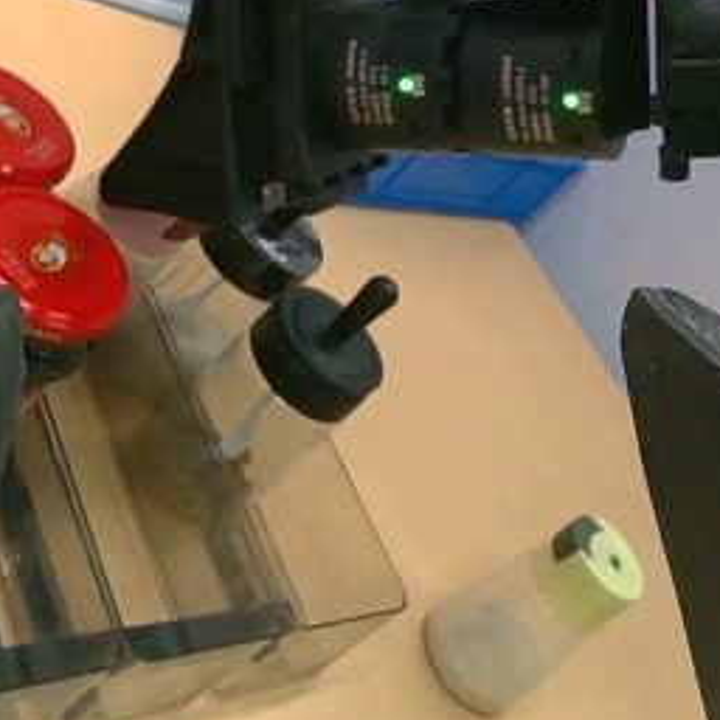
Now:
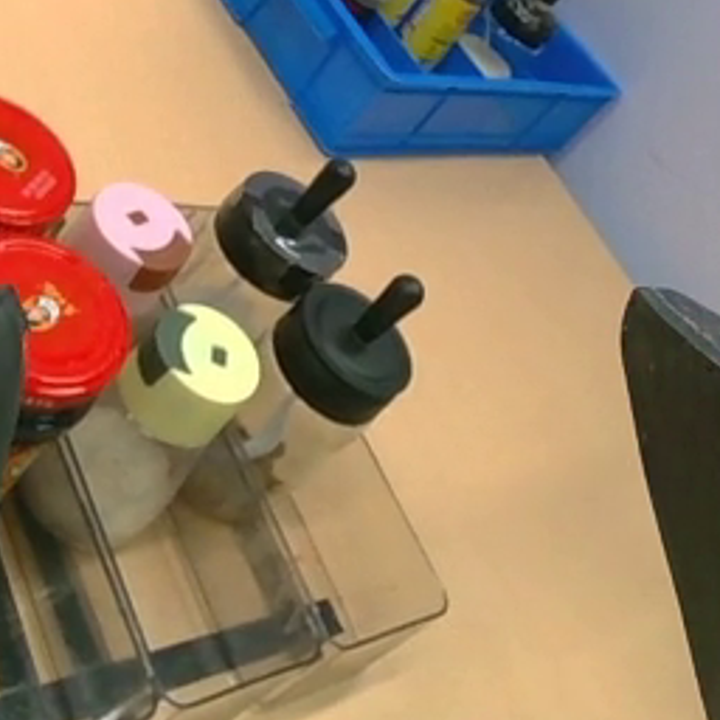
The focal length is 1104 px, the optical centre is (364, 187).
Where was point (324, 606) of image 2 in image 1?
[283, 603]
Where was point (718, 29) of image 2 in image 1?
hidden
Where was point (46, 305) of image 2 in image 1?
[54, 250]
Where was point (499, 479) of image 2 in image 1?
[458, 511]
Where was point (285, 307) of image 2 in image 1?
[263, 307]
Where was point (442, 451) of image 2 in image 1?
[404, 478]
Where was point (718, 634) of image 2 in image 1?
on the gripper
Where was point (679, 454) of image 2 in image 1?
on the gripper
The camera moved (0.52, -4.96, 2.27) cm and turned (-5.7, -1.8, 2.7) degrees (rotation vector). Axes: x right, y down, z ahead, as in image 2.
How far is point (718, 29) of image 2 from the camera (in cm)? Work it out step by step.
Same point in image 1: hidden, so can't triangulate
Estimated depth: about 94.2 cm
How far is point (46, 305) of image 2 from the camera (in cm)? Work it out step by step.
Same point in image 1: (54, 250)
Lens distortion: small
Corrected for the turn = (54, 250) rotated by (5.7, 1.8, -2.7) degrees = (92, 154)
Shift in y = 154 - 305 = -151 px
Pixels from centre = 154 - 187 = -33 px
Depth = (focal length * move down - pixels from centre * move ahead) / shift = (1104 * (-4.96) - (-33) * 2.27) / (-151) = (-5475.84 - (-74.91)) / (-151) = -5400.93 / (-151) = 35.8 cm
